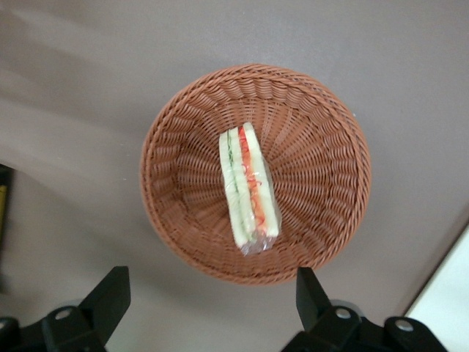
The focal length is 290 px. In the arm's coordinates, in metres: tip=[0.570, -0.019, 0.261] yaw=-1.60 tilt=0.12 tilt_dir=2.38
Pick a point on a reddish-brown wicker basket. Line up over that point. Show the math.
Reddish-brown wicker basket: pixel (322, 147)
Going straight down, the gripper lands at: (236, 188)
Offset right in the picture ≈ 0.112 m
Offset up in the picture ≈ 0.035 m
Picture right, in the arm's axes = (cos(yaw), sin(yaw)) = (cos(-1.60), sin(-1.60)) = (-0.029, -1.000)
Picture up, in the arm's axes = (-sin(yaw), cos(yaw)) = (1.000, -0.029)
Move = offset right × picture right + offset up × picture up = 0.112 × (-0.029, -1.000) + 0.035 × (1.000, -0.029) = (0.032, -0.113) m
New position = tip + move = (0.570, -0.019) + (0.032, -0.113) = (0.602, -0.132) m
Length of the move = √(0.032² + (-0.113)²) = 0.117 m
Lined up already (within 0.02 m)? 0.117 ≥ 0.02, so no
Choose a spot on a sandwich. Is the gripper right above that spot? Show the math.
Sandwich: pixel (249, 187)
Going straight down, the gripper lands at: (236, 188)
Offset right in the picture ≈ 0.015 m
Offset up in the picture ≈ 0.001 m
Picture right, in the arm's axes = (cos(yaw), sin(yaw)) = (cos(-1.60), sin(-1.60)) = (-0.029, -1.000)
Picture up, in the arm's axes = (-sin(yaw), cos(yaw)) = (1.000, -0.029)
Move = offset right × picture right + offset up × picture up = 0.015 × (-0.029, -1.000) + 0.001 × (1.000, -0.029) = (0.001, -0.015) m
New position = tip + move = (0.570, -0.019) + (0.001, -0.015) = (0.571, -0.034) m
Length of the move = √(0.001² + (-0.015)²) = 0.015 m
Lined up (within 0.02 m)? 0.015 < 0.02, so yes
